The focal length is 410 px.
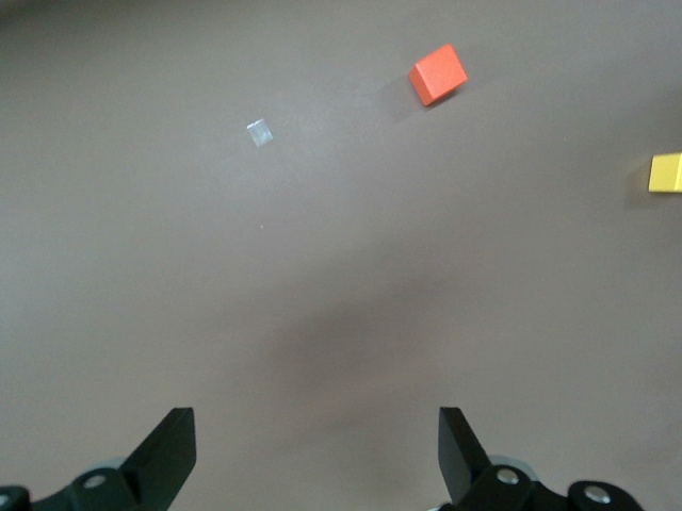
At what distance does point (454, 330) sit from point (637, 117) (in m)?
0.394

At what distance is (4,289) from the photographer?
57.0cm

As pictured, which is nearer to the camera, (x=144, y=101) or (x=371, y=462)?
(x=144, y=101)

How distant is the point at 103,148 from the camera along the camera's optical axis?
21.40 inches

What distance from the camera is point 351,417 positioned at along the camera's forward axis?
0.631 meters

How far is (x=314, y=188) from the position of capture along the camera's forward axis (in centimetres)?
56.8

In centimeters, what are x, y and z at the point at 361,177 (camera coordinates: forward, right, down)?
(56.8, 2.4, -11.4)

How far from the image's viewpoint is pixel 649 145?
579 millimetres

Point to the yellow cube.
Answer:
(667, 171)

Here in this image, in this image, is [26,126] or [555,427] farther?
[555,427]

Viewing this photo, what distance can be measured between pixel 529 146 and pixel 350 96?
0.258m

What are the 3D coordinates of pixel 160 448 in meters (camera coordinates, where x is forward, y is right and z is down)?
(0.122, -0.055, 0.056)

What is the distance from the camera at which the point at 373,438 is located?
639 millimetres

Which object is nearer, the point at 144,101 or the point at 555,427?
the point at 144,101

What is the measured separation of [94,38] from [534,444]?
85.8 cm

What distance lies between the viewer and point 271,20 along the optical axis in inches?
20.73

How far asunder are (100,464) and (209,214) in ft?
1.385

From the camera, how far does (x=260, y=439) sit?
2.065ft
